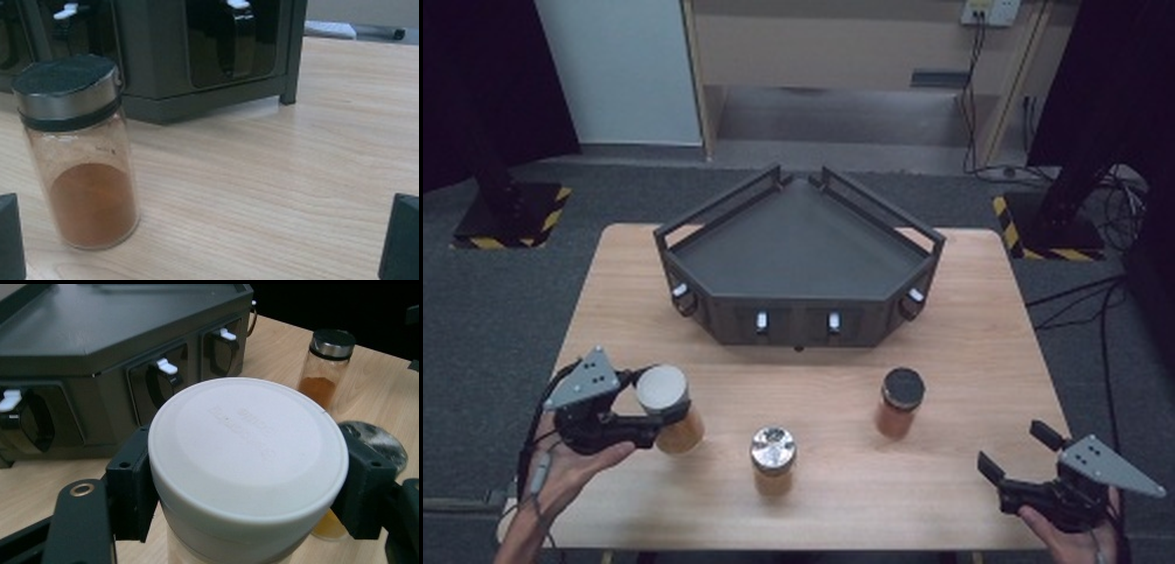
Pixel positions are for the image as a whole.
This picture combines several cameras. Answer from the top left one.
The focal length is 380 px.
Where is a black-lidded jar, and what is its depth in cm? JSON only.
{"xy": [79, 150], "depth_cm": 19.8}
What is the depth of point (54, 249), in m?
0.24
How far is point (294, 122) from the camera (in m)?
0.35
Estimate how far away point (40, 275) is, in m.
0.22
